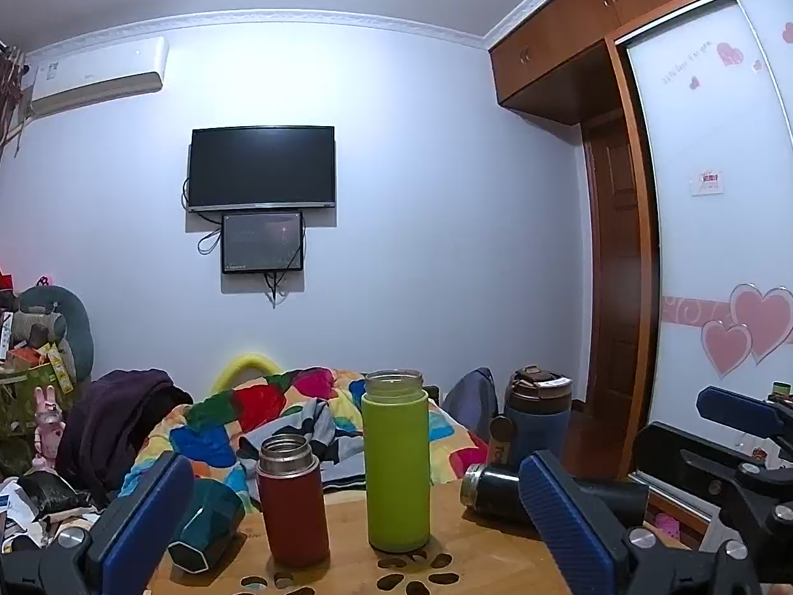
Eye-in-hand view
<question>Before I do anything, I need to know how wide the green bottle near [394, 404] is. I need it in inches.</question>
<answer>2.3 inches</answer>
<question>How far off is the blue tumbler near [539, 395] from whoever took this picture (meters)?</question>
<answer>0.391 meters</answer>
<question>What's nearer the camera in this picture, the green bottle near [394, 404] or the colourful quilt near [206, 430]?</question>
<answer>The green bottle</answer>
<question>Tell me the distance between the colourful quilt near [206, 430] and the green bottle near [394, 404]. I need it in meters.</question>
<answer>0.700 meters</answer>
